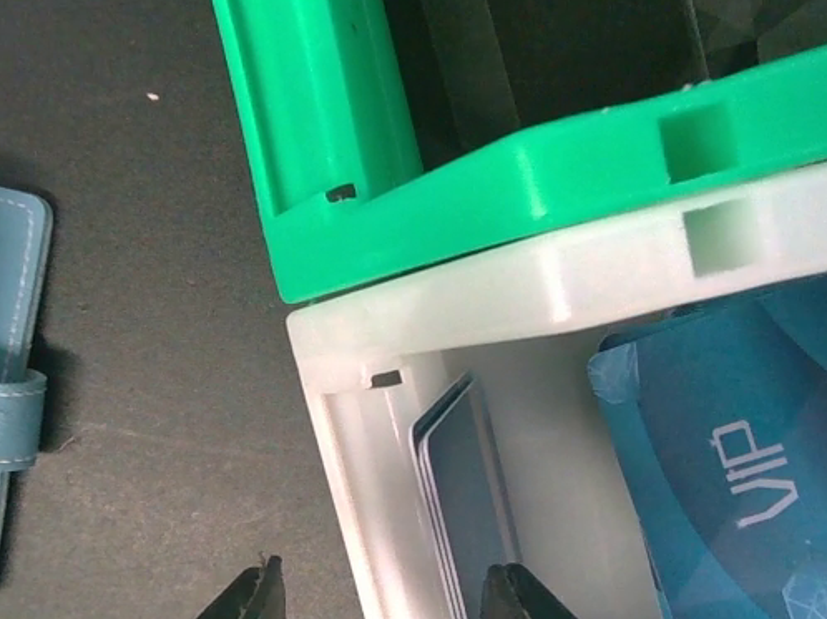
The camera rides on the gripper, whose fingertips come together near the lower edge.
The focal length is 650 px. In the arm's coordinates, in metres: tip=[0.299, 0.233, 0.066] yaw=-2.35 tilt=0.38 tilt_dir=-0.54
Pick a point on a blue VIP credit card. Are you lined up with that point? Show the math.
Blue VIP credit card: at (754, 410)
Spot straight below the gripper: (393, 553)
Offset right in the image: about 0.070 m
Offset up in the image: about 0.023 m
Image right, in the arm's axes = (cos(yaw), sin(yaw)) = (cos(-2.35), sin(-2.35)) = (-0.703, -0.711)
Image up, in the arm's axes = (-sin(yaw), cos(yaw)) = (0.711, -0.703)
Move = offset right * image right + offset up * image up = 0.070 * (-0.703, -0.711) + 0.023 * (0.711, -0.703) = (-0.033, -0.066) m
Goal = tip + move = (0.299, 0.233) + (-0.033, -0.066) = (0.266, 0.167) m
Length of the move = sqrt((-0.033)^2 + (-0.066)^2) = 0.074 m
Lined up (within 0.02 m)? 0.074 >= 0.02, so no
